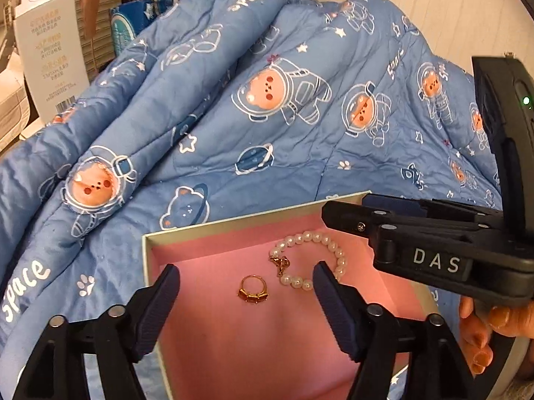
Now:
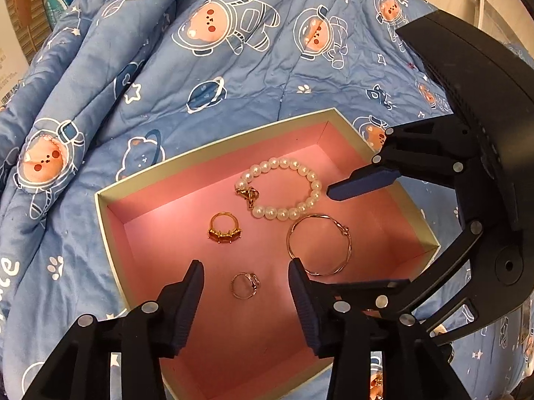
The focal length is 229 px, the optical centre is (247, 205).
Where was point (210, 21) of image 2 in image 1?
[269, 89]
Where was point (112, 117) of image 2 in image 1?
[165, 162]
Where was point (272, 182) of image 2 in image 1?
[303, 254]
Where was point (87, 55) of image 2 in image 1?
[152, 99]
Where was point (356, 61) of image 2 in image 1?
[395, 138]
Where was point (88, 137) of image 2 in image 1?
[140, 176]
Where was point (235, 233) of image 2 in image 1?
[262, 296]
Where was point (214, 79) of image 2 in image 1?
[264, 145]
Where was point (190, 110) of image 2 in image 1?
[238, 171]
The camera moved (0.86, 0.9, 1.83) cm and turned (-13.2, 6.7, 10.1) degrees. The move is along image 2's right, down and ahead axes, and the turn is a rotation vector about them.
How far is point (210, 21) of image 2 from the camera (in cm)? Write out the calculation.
Match in image 1: (269, 89)
Lens distortion: too large to triangulate
Depth by eye: about 16.6 cm
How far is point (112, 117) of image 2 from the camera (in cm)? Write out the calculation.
Match in image 1: (165, 162)
Lens distortion: too large to triangulate
Depth by eye: about 18.5 cm
